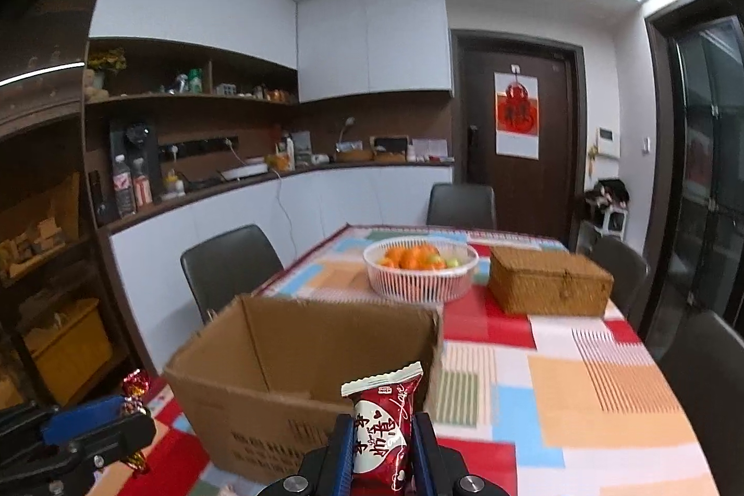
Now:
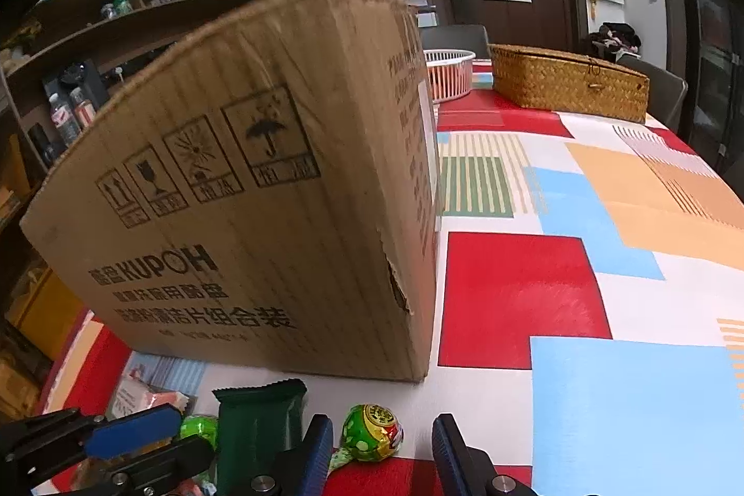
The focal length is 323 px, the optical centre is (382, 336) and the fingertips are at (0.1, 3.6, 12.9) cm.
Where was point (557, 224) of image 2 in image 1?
[502, 433]
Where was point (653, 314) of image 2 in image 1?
[549, 490]
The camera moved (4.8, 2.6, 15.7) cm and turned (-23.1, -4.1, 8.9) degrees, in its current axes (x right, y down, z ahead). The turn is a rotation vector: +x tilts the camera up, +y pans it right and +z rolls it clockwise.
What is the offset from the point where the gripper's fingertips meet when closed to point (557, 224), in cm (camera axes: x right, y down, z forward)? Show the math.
Match in image 1: (502, 433)
Lens distortion: too large to triangulate
Depth ≈ 19.7 cm
Right of the camera ≈ 12.6 cm
Down from the camera ≈ -8.0 cm
Offset = (right, down, depth) − fingertips = (12.6, -8.0, 19.7) − (0.1, 3.6, 12.9) = (12.5, -11.6, 6.8) cm
If I closed now, would that point be between the fingertips? no
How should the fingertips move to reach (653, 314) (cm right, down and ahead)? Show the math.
Match in image 1: (549, 490)
Lens distortion: too large to triangulate
Depth ≈ 14.2 cm
Right of the camera ≈ 16.2 cm
Down from the camera ≈ -1.3 cm
Offset = (right, down, depth) − fingertips = (16.2, -1.3, 14.2) − (0.1, 3.6, 12.9) = (16.1, -4.9, 1.3) cm
If I closed now, would that point be between the fingertips? no
